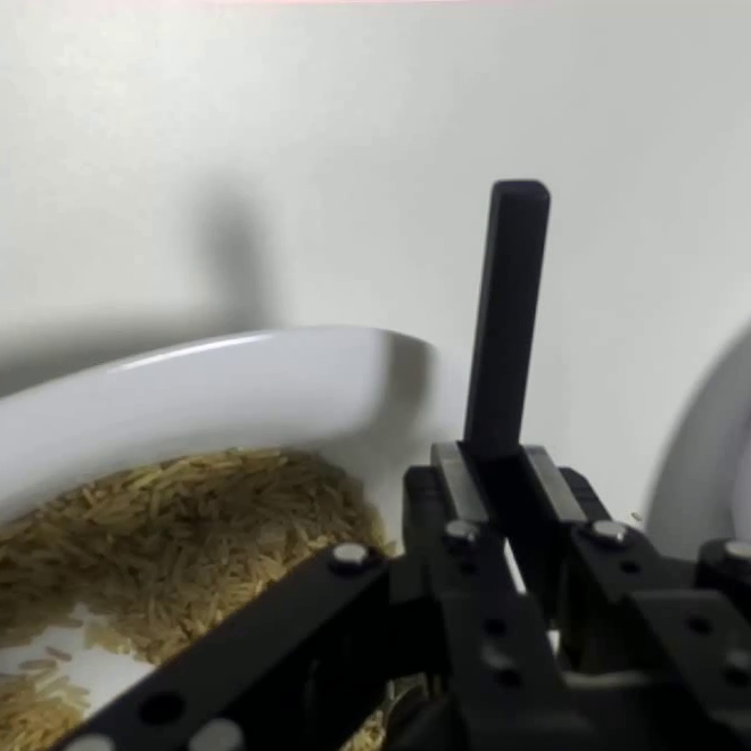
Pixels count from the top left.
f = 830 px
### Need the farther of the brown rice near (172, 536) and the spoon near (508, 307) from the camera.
The brown rice

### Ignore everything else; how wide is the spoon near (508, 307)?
About 1.1 centimeters

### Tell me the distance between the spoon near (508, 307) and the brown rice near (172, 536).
About 9.1 centimeters

